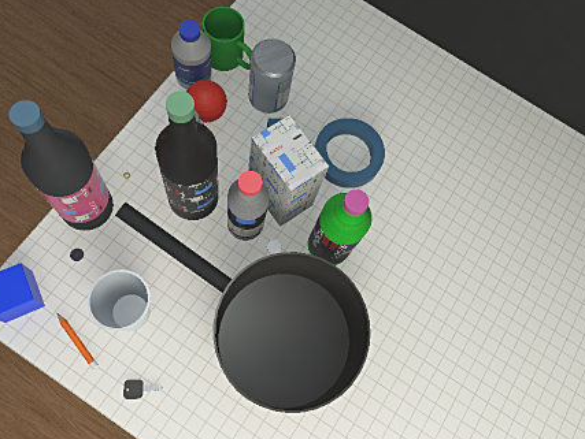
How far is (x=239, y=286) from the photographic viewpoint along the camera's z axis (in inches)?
33.42

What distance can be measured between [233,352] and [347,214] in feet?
0.889

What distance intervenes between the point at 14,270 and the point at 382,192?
0.546 metres

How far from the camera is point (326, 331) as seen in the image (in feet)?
2.899

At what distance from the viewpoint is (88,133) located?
171.8 centimetres

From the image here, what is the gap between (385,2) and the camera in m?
1.040

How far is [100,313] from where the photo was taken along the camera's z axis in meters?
0.800

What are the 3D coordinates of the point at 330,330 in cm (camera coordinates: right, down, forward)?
(5.6, 16.1, 88.5)

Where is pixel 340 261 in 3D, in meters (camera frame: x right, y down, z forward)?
(0.072, 0.063, 0.903)

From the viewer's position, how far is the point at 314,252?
892mm

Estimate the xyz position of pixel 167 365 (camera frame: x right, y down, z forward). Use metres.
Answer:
(-0.172, 0.203, 0.851)

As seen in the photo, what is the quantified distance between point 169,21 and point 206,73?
1.017 m

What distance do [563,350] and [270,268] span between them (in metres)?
0.464

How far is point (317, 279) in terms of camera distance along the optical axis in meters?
0.886

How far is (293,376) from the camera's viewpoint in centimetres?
86.0

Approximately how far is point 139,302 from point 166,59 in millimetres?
1133

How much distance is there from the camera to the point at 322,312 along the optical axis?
89.1cm
